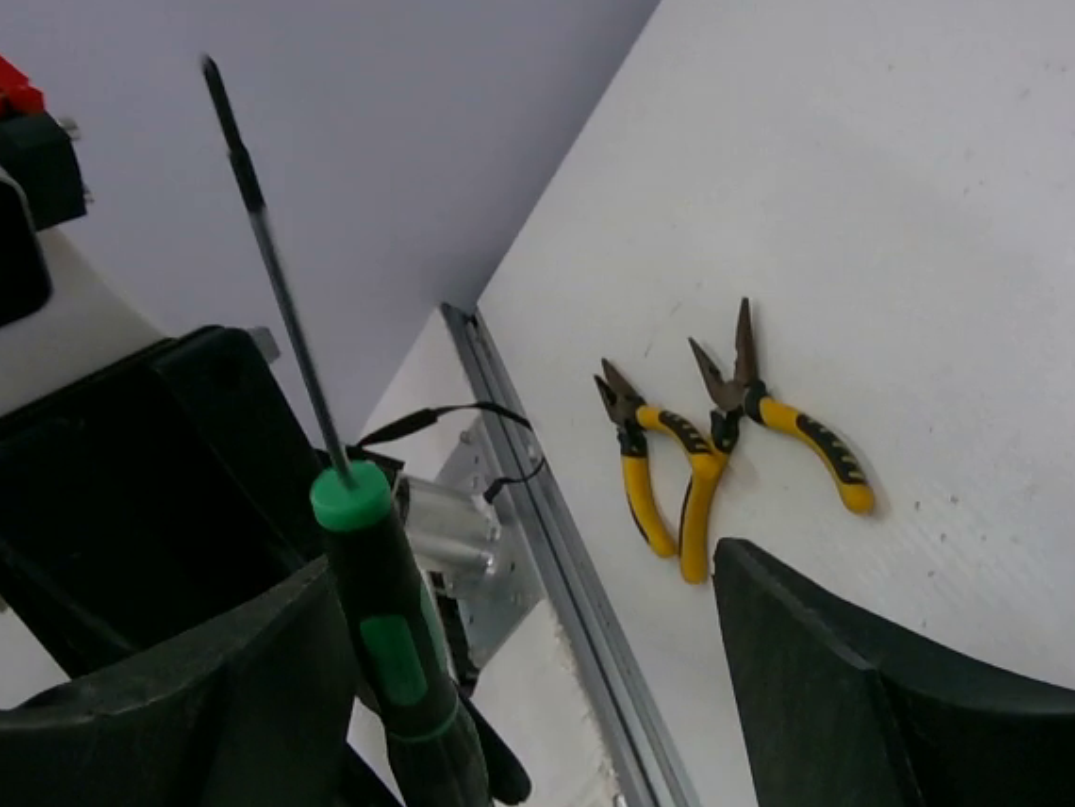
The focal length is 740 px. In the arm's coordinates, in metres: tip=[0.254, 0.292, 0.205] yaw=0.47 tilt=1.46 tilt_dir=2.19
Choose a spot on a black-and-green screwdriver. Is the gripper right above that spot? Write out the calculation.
Black-and-green screwdriver: pixel (434, 749)
Going straight down, the gripper lands at: (1016, 690)
Gap right in the picture ≈ -0.021 m
Gap up in the picture ≈ -0.035 m
Picture right, in the arm's axes = (cos(yaw), sin(yaw)) = (cos(0.47), sin(0.47)) = (0.892, 0.453)
Picture up, in the arm's axes = (-sin(yaw), cos(yaw)) = (-0.453, 0.892)
Move = gap right · picture right + gap up · picture up = -0.021 · (0.892, 0.453) + (-0.035) · (-0.453, 0.892) = (-0.003, -0.041) m
Target = tip + move = (0.254, 0.292) + (-0.003, -0.041) = (0.251, 0.251) m
Distance to move = √((-0.003)² + (-0.041)²) = 0.041 m
Lined up (within 0.02 m)? 0.041 ≥ 0.02, so no
